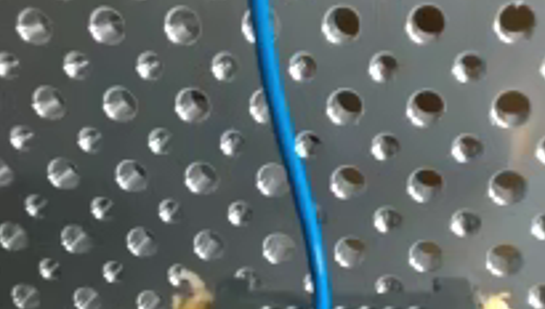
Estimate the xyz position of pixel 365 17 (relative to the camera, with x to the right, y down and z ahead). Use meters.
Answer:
(0.022, -0.032, 0.190)

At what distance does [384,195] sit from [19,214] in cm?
10.5

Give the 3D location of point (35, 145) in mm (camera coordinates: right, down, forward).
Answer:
(-64, -2, 225)

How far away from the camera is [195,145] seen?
0.213 m

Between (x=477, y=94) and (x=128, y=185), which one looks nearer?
(x=477, y=94)

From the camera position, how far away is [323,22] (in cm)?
19.3

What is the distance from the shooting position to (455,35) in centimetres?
18.6

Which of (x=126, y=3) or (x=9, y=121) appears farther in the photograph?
(x=9, y=121)

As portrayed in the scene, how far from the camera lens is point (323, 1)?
0.628 feet

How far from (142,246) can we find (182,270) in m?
0.014

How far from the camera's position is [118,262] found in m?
0.232

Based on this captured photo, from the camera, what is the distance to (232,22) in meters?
0.199

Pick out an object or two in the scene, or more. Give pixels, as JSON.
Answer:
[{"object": "blue cable", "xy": [277, 78]}]

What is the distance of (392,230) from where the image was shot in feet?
0.679

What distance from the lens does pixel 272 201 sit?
0.697ft

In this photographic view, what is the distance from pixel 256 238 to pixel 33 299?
76mm
